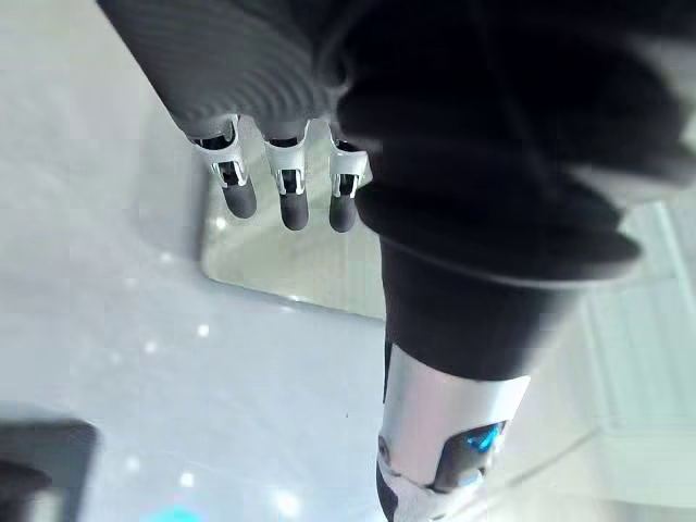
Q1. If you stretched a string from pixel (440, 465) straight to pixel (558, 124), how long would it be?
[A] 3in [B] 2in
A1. [A] 3in

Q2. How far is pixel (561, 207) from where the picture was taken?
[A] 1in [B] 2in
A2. [B] 2in

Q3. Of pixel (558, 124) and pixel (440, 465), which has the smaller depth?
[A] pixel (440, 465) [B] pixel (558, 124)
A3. [B] pixel (558, 124)

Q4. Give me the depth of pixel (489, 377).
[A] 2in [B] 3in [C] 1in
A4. [B] 3in

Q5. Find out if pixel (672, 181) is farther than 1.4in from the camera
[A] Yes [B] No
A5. [A] Yes

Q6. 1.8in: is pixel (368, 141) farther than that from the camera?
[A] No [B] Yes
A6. [B] Yes

